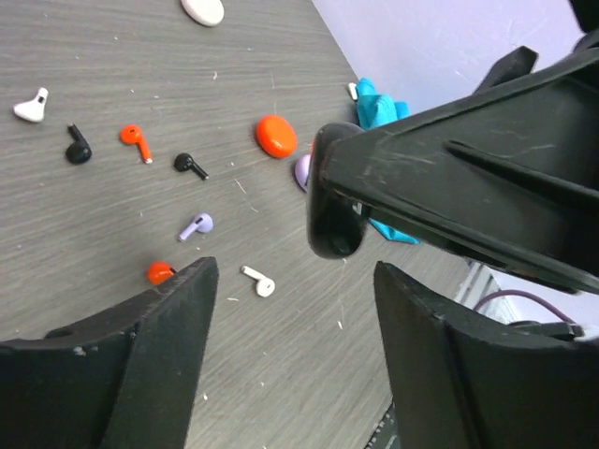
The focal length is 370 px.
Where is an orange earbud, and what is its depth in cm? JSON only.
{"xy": [132, 136], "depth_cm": 29.1}
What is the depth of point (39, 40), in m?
0.28
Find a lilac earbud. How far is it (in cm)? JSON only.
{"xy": [202, 224], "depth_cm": 29.9}
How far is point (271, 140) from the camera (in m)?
0.39
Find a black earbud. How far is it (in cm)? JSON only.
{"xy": [78, 153], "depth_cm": 25.8}
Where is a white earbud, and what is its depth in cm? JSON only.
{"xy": [30, 111], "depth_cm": 24.5}
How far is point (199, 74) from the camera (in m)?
0.38
